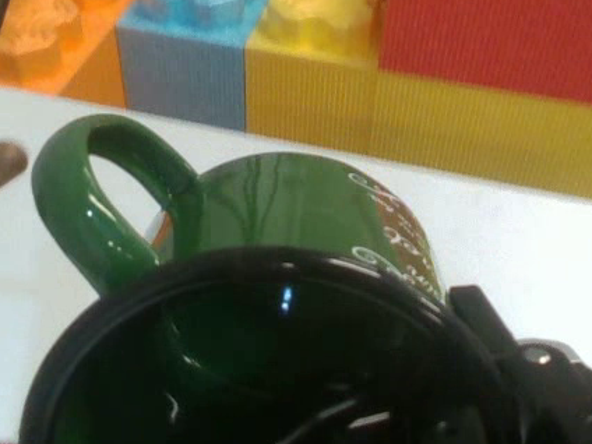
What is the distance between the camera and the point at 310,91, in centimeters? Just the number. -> 96.7
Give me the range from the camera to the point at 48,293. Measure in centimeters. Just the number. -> 55.0
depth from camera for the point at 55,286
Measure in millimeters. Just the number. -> 554
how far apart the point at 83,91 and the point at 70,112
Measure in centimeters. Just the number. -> 25.4
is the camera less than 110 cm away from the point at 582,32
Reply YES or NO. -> YES.
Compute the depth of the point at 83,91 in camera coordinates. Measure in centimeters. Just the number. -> 92.5
